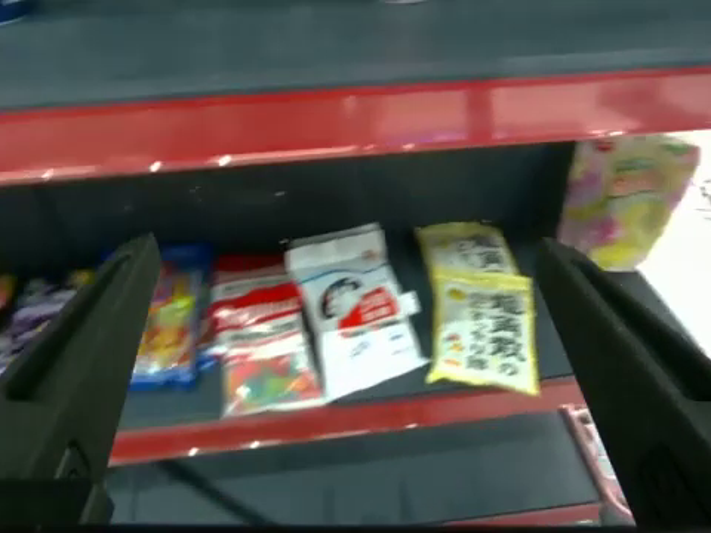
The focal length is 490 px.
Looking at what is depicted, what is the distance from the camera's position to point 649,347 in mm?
96

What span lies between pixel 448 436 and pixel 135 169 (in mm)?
853

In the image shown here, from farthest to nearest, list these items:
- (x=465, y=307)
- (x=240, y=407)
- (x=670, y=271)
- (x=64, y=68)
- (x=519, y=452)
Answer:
(x=519, y=452) > (x=670, y=271) > (x=465, y=307) > (x=240, y=407) > (x=64, y=68)

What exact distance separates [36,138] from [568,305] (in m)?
0.295

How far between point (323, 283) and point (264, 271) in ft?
0.347

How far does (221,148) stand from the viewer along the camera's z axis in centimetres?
29.0

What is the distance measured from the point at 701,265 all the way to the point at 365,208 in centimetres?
59.0

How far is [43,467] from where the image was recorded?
2.55 inches

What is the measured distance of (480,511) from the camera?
89.3 cm

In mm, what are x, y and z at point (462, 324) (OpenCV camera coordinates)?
(140, 78, 655)

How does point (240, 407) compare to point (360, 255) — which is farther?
point (360, 255)

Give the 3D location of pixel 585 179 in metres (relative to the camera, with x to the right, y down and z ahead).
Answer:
(0.323, -0.121, 0.717)

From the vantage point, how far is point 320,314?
0.630m

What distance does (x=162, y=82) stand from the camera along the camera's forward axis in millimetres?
290

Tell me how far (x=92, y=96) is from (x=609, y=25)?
34.5 cm

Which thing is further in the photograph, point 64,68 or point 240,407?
point 240,407

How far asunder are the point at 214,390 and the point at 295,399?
0.102 m

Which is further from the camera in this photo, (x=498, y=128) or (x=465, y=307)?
(x=465, y=307)

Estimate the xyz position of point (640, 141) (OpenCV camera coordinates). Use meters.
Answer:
(0.385, -0.169, 0.697)

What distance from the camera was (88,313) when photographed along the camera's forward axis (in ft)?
0.297

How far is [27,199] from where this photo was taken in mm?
627

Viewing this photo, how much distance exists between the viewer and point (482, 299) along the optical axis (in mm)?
687

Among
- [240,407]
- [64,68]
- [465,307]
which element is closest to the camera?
[64,68]
